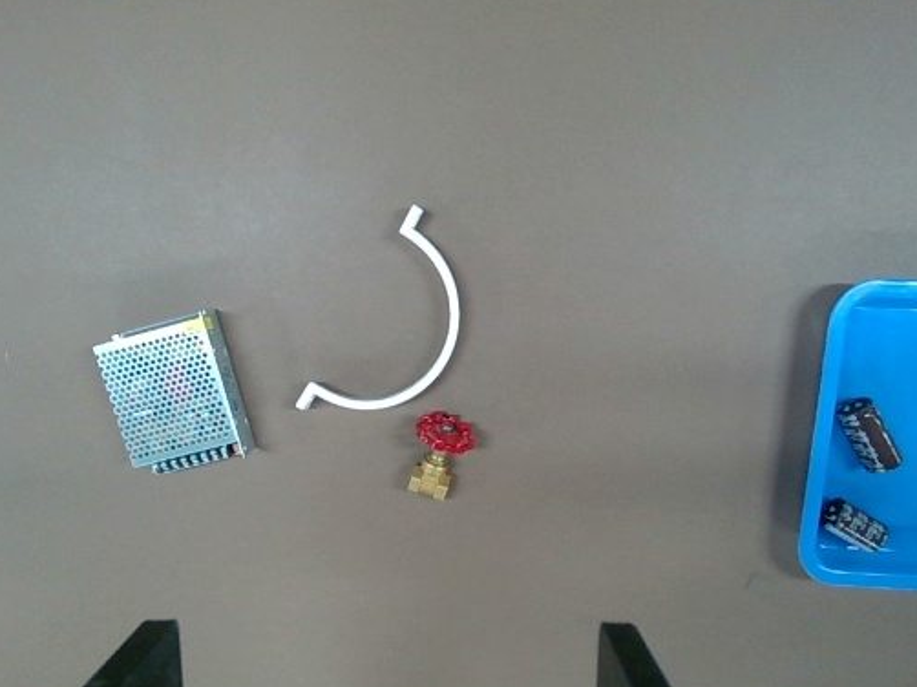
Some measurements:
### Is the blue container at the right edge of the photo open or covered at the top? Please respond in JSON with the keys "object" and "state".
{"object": "blue container", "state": "open"}

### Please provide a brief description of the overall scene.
Several hardware items are spread out on a plain surface, including a perforated metal box on the left, a curved white handle-like piece near the centre, and a brass valve with a red handwheel below it. On the right, a blue bin that is partly out of view holds two dark cylindrical components. Two dark gripper fingers are visible at the bottom edge of the photo.

### Give the lateral move that would center the gripper on the red valve seen at (442, 439). (in metres)
The horizontal offset in the image from the tool tip to the red valve seen at (442, 439) is 0.018 meters right.

### please estimate depth for the red valve seen at (442, 439)
(in metres)
The red valve seen at (442, 439) has a depth from the camera of 0.591 meters.

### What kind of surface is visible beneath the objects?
A plain, greyish-brown flat surface.

